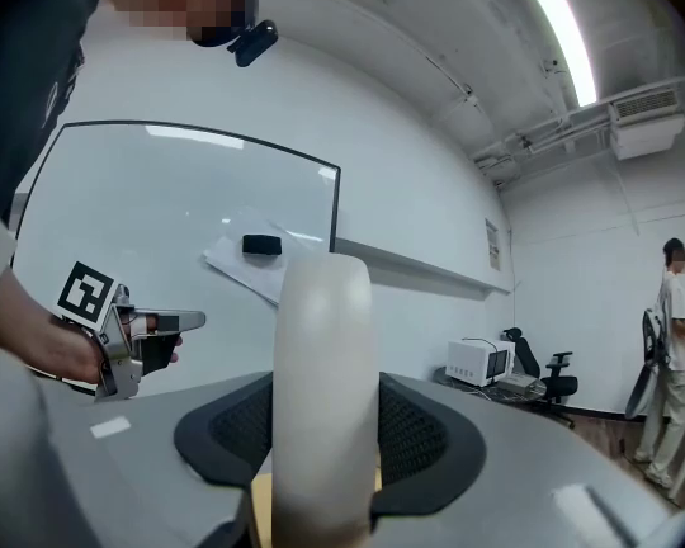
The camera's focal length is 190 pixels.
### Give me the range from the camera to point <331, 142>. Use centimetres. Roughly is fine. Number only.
95

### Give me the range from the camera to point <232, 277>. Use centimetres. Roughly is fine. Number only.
49

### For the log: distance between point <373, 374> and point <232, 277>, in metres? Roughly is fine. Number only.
0.53

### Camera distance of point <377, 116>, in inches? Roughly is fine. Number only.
48

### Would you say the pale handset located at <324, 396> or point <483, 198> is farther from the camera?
point <483, 198>

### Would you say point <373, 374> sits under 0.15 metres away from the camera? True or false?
True

